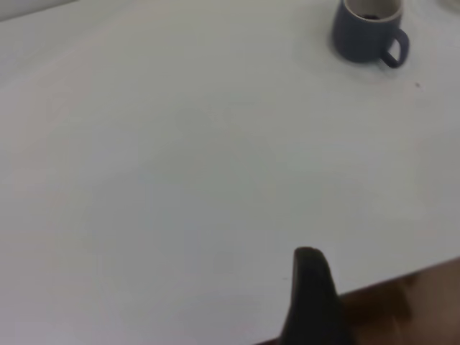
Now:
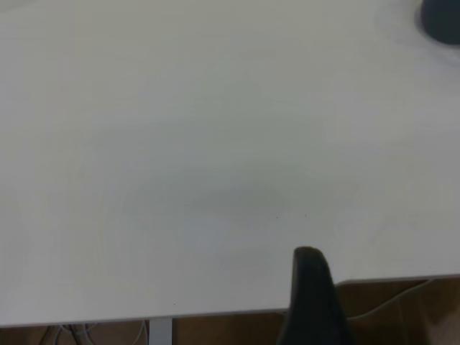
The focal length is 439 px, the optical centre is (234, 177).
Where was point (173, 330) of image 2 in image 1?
out of view
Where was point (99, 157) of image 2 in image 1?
[80, 238]
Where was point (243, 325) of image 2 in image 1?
hidden
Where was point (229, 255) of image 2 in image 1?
[218, 302]
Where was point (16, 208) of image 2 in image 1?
[17, 306]
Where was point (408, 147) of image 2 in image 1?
[347, 167]
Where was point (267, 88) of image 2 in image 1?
[215, 138]
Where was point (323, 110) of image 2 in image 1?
[269, 148]
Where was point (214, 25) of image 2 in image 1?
[154, 87]
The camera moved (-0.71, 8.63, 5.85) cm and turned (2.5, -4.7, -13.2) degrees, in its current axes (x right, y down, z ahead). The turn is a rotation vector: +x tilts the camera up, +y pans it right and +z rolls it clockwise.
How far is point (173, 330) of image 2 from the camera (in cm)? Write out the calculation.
Same point in image 1: out of view, so can't triangulate
Estimated depth ≈ 126.9 cm
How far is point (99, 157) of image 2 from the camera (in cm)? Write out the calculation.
Same point in image 1: (80, 238)
Lens distortion: small
Corrected for the turn = (80, 238) rotated by (-2.5, 4.7, 13.2) degrees = (107, 224)
Disparity in y = 224 - 157 = 67 px
Pixels from centre = 224 - 177 = 47 px
Depth = (focal length * move down - pixels from centre * move ahead) / disparity = (439 * 8.63 - 47 * 5.85) / 67 = (3788.57 - 274.95) / 67 = 3513.62 / 67 = 52.4 cm
